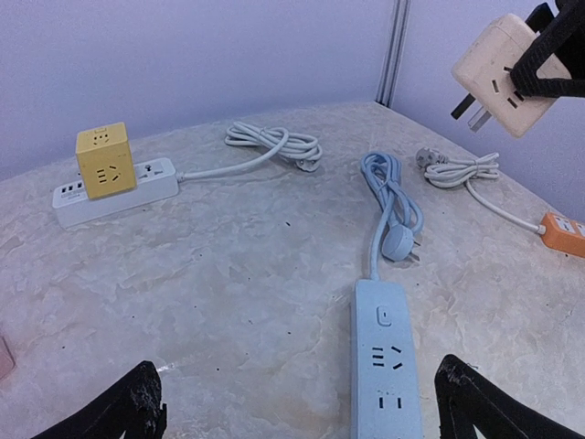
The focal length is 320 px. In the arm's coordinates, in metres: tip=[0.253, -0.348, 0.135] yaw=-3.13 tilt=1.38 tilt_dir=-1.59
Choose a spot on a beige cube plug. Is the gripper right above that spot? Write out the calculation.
Beige cube plug: at (502, 57)
Spot straight below the gripper: below the picture
Gap right in the picture ≈ 0.108 m
Gap up in the picture ≈ 0.118 m
Picture right, in the arm's axes = (cos(yaw), sin(yaw)) = (cos(-3.13), sin(-3.13)) = (-1.000, -0.012)
Picture up, in the arm's axes = (-sin(yaw), cos(yaw)) = (0.012, -1.000)
Move = gap right · picture right + gap up · picture up = 0.108 · (-1.000, -0.012) + 0.118 · (0.012, -1.000) = (-0.107, -0.119) m
Goal = tip + move = (0.253, -0.348) + (-0.107, -0.119) = (0.146, -0.467) m
Length of the move = √((-0.107)² + (-0.119)²) = 0.160 m
Lined up (within 0.02 m)? 0.160 ≥ 0.02, so no
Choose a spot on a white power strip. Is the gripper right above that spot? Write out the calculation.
White power strip: at (138, 187)
Spot straight below the gripper: below the picture
Gap right in the picture ≈ -0.170 m
Gap up in the picture ≈ 0.256 m
Picture right, in the arm's axes = (cos(yaw), sin(yaw)) = (cos(-3.13), sin(-3.13)) = (-1.000, -0.012)
Picture up, in the arm's axes = (-sin(yaw), cos(yaw)) = (0.012, -1.000)
Move = gap right · picture right + gap up · picture up = -0.170 · (-1.000, -0.012) + 0.256 · (0.012, -1.000) = (0.173, -0.254) m
Goal = tip + move = (0.253, -0.348) + (0.173, -0.254) = (0.426, -0.602) m
Length of the move = √(0.173² + (-0.254)²) = 0.307 m
Lined up (within 0.02 m)? 0.307 ≥ 0.02, so no
